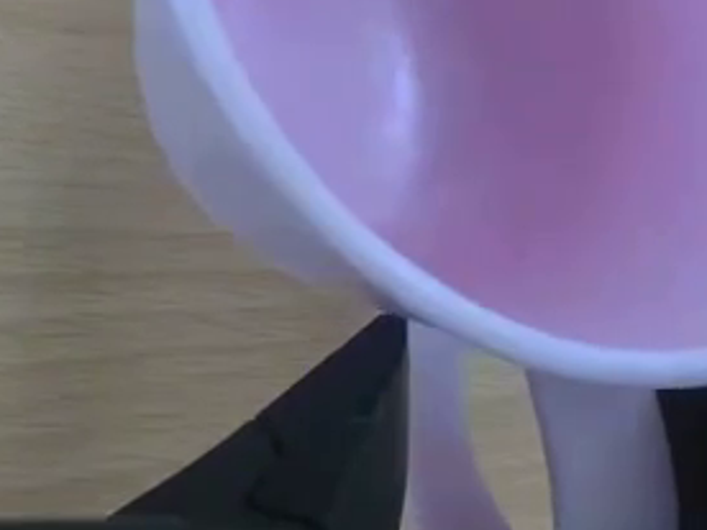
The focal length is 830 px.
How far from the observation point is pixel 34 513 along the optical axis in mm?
143

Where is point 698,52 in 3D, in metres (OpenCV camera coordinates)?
(0.049, -0.030, 0.113)

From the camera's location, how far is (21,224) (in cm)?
14.2

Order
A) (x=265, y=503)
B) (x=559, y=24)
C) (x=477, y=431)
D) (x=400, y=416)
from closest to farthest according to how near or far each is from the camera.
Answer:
(x=265, y=503) < (x=400, y=416) < (x=559, y=24) < (x=477, y=431)

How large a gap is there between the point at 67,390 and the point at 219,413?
25 millimetres

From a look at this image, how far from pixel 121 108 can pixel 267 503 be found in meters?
0.100

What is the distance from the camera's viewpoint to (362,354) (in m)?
0.093

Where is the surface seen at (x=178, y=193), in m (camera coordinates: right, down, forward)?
(-0.030, -0.013, 0.148)

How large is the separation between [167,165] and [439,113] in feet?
0.159

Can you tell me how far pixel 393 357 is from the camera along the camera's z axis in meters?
0.092

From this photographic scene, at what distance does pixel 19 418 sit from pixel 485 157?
0.089 m

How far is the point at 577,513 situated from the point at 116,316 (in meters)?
0.087

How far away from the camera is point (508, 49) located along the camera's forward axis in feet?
0.466

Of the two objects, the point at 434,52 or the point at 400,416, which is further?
the point at 434,52

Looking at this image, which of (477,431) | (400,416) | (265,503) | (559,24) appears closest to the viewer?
(265,503)

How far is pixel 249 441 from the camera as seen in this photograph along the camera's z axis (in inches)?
2.89

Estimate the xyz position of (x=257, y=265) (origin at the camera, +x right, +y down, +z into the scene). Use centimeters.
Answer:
(-1.7, 0.0, 15.2)

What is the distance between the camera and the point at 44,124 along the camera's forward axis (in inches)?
5.62

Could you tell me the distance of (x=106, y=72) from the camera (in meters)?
0.145

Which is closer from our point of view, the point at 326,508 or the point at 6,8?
the point at 326,508

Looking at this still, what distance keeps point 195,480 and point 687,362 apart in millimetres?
40

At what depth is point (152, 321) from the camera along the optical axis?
0.484ft
